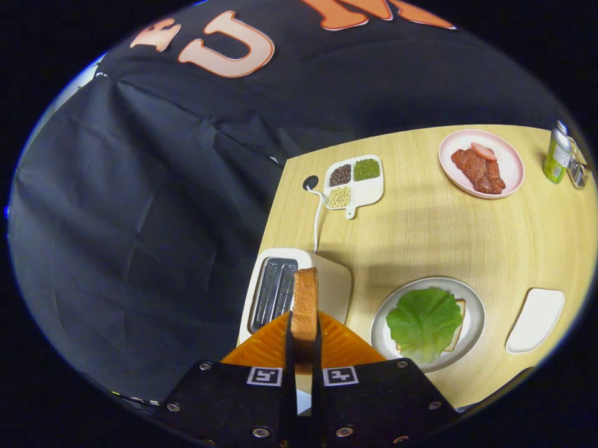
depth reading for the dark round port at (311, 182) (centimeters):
59.7
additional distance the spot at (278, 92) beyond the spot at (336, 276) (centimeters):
23.4
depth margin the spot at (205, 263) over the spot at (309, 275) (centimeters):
70.6
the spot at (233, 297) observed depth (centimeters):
91.0
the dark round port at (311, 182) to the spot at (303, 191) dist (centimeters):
3.9
